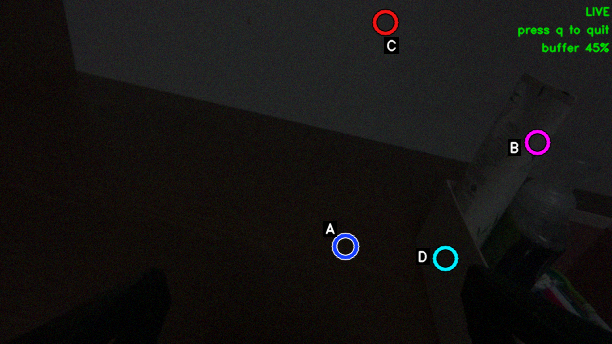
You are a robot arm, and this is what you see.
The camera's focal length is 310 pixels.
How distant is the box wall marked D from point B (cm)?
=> 12.8 cm.
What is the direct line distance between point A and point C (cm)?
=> 37.8 cm.
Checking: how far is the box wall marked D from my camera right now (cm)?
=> 29.3 cm.
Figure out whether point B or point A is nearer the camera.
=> Point B.
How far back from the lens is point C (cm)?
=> 51.1 cm.
